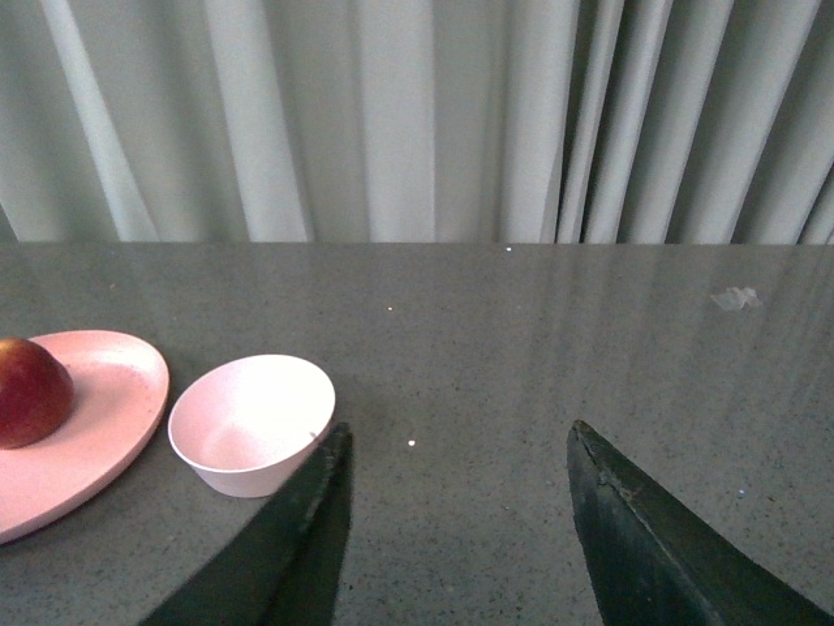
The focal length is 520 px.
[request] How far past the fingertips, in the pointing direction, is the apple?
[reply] 23.8 centimetres
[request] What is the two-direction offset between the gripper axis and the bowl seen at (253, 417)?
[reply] left by 14.5 centimetres, then down by 21.7 centimetres
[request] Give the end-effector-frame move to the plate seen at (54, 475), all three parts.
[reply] left by 27.8 centimetres, then down by 22.1 centimetres, then forward by 19.5 centimetres
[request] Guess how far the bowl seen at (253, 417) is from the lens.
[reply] 43.0 centimetres
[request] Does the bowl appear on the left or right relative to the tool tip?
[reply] left
